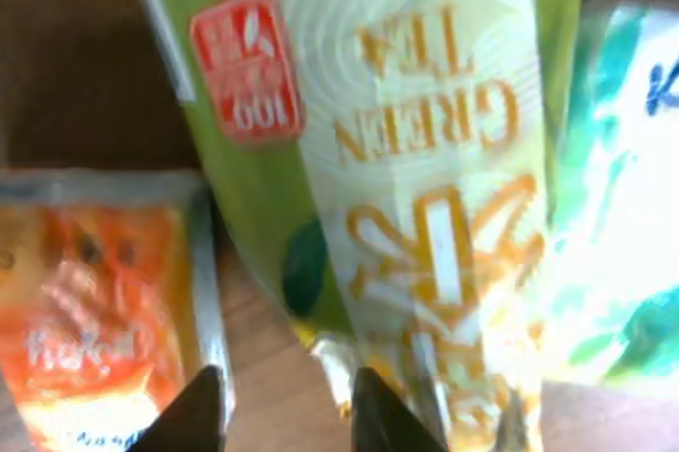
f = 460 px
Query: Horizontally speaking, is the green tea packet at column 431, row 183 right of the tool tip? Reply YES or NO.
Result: YES
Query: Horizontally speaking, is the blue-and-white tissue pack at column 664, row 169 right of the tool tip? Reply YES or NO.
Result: YES
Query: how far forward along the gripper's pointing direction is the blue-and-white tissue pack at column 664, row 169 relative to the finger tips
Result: 5 mm
